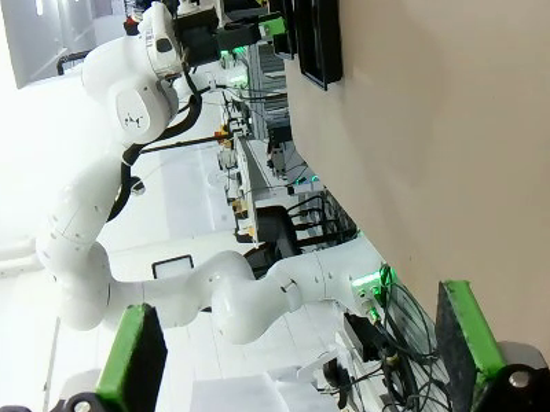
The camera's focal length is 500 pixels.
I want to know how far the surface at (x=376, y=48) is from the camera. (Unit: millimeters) 561 mm
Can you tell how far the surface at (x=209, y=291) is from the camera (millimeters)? 1085 mm
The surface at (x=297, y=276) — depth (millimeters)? 1031 mm
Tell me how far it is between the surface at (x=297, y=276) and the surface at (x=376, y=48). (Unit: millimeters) 581 mm
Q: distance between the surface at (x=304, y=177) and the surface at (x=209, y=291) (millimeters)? 2261 mm
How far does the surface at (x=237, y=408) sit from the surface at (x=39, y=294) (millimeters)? 3620 mm
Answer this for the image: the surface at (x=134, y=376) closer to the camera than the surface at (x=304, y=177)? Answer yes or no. yes
